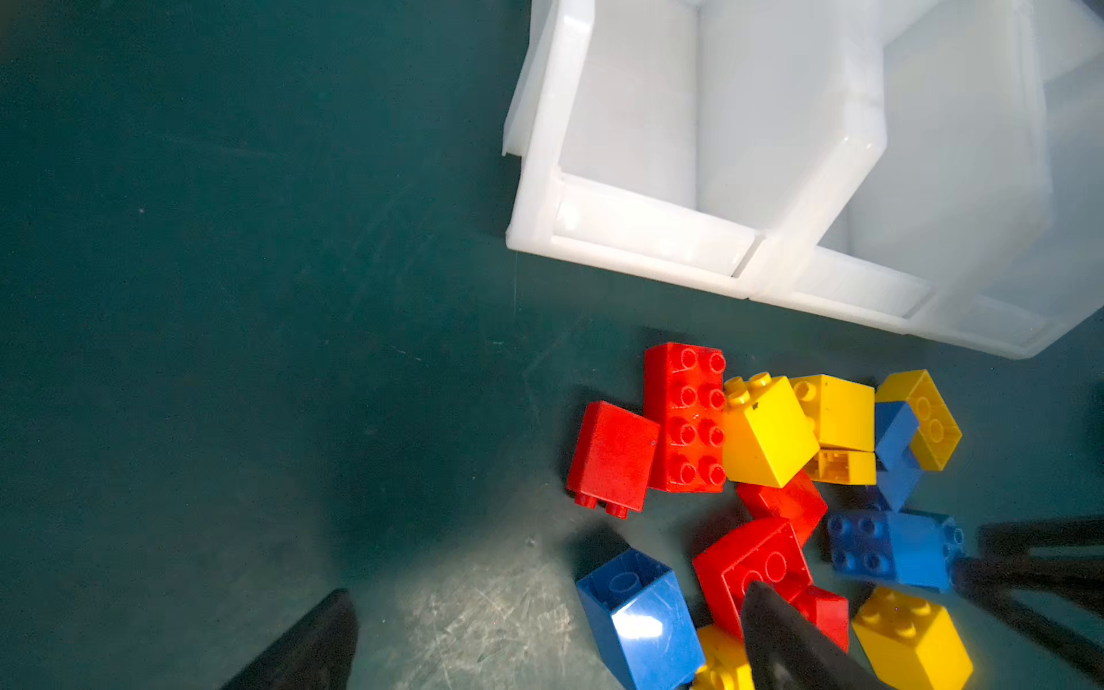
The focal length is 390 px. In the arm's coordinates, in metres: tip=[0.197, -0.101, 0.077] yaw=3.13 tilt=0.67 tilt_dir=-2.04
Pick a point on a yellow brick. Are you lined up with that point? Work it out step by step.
Yellow brick: at (772, 447)
Going straight down, the gripper lands at: (485, 523)
Offset right in the picture: about 0.126 m
Offset up in the picture: about 0.026 m
Picture right, in the arm's axes = (cos(yaw), sin(yaw)) = (cos(3.13), sin(3.13)) = (-1.000, 0.012)
Picture up, in the arm's axes = (-sin(yaw), cos(yaw)) = (-0.012, -1.000)
Move = offset right * picture right + offset up * picture up = 0.126 * (-1.000, 0.012) + 0.026 * (-0.012, -1.000) = (-0.126, -0.024) m
Goal = tip + move = (0.197, -0.101) + (-0.126, -0.024) = (0.071, -0.125) m
Length of the move = sqrt((-0.126)^2 + (-0.024)^2) = 0.128 m
Lined up (within 0.02 m)? 0.128 >= 0.02, so no
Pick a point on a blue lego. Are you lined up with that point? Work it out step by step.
Blue lego: at (887, 547)
Going straight down, the gripper lands at: (485, 523)
Offset right in the picture: about 0.194 m
Offset up in the picture: about -0.021 m
Picture right, in the arm's axes = (cos(yaw), sin(yaw)) = (cos(3.13), sin(3.13)) = (-1.000, 0.012)
Picture up, in the arm's axes = (-sin(yaw), cos(yaw)) = (-0.012, -1.000)
Move = offset right * picture right + offset up * picture up = 0.194 * (-1.000, 0.012) + (-0.021) * (-0.012, -1.000) = (-0.194, 0.023) m
Goal = tip + move = (0.197, -0.101) + (-0.194, 0.023) = (0.003, -0.078) m
Length of the move = sqrt((-0.194)^2 + 0.023^2) = 0.195 m
Lined up (within 0.02 m)? 0.195 >= 0.02, so no
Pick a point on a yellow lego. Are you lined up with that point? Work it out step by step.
Yellow lego: at (906, 631)
Going straight down, the gripper lands at: (485, 523)
Offset right in the picture: about 0.221 m
Offset up in the picture: about -0.065 m
Picture right, in the arm's axes = (cos(yaw), sin(yaw)) = (cos(3.13), sin(3.13)) = (-1.000, 0.012)
Picture up, in the arm's axes = (-sin(yaw), cos(yaw)) = (-0.012, -1.000)
Move = offset right * picture right + offset up * picture up = 0.221 * (-1.000, 0.012) + (-0.065) * (-0.012, -1.000) = (-0.220, 0.068) m
Goal = tip + move = (0.197, -0.101) + (-0.220, 0.068) = (-0.023, -0.033) m
Length of the move = sqrt((-0.220)^2 + 0.068^2) = 0.230 m
Lined up (within 0.02 m)? 0.230 >= 0.02, so no
